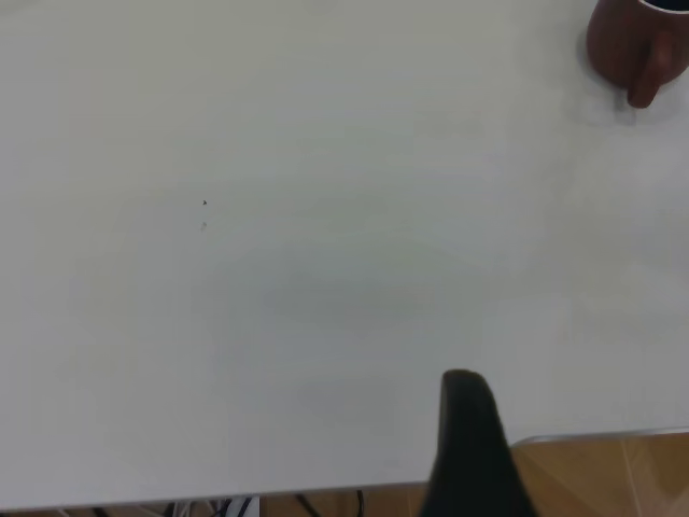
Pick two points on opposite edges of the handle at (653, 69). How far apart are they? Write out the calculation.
Actual size: about 6.3 cm
Edges: (636, 106), (670, 36)
Size in the image = sqrt((670 - 636)^2 + (106 - 36)^2) = 78 px
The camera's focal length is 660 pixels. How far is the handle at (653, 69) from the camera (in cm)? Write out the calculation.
Depth = focal length * actual size / size in the image = 660 * 6.3 / 78 = 53.3 cm
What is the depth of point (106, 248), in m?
0.549
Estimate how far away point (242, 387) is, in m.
0.494
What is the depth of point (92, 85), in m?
0.621
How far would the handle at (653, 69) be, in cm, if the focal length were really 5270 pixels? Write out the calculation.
Depth = focal length * actual size / size in the image = 5270 * 6.3 / 78 = 425.7 cm
